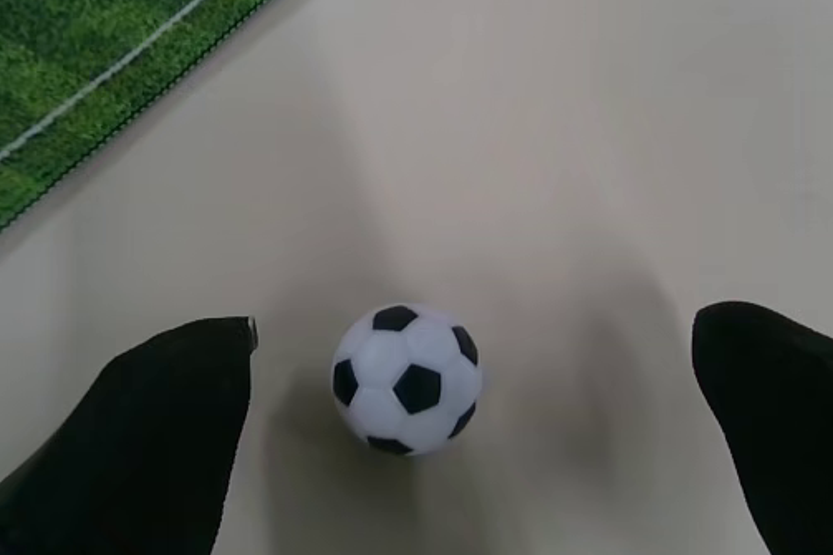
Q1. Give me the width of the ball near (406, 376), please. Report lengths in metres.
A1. 0.023 metres

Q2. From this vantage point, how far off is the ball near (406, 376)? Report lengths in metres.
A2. 0.096 metres

